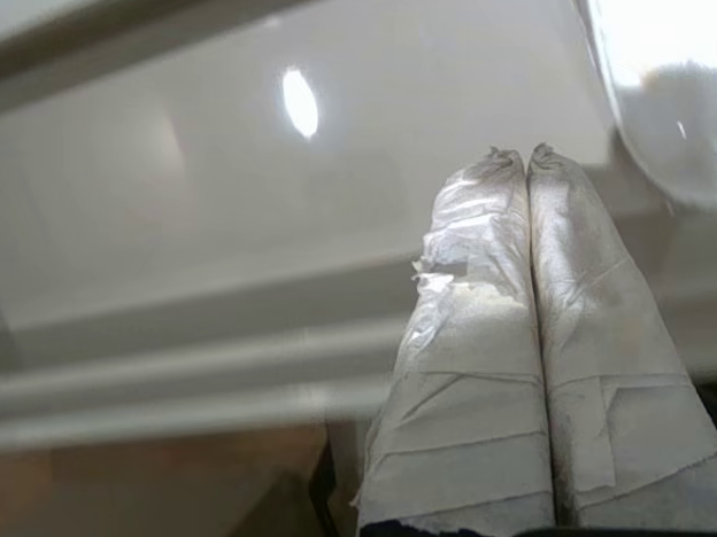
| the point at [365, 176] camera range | 624 mm |
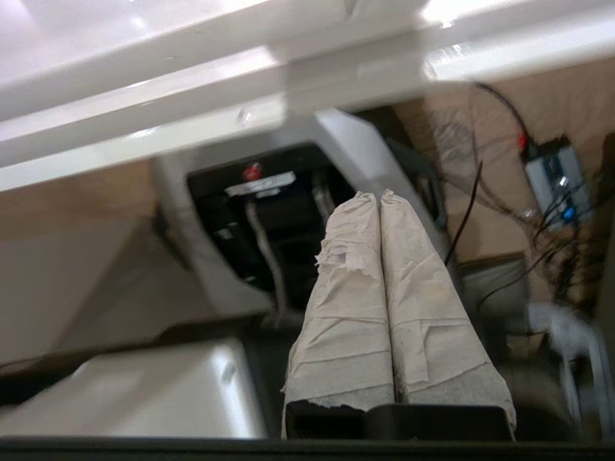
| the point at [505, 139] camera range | 858 mm |
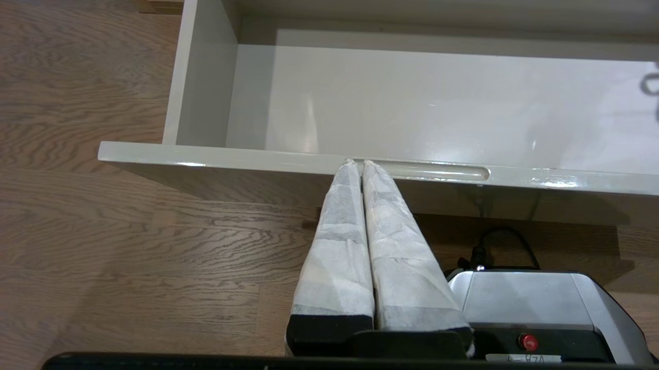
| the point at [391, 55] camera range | 545 mm |
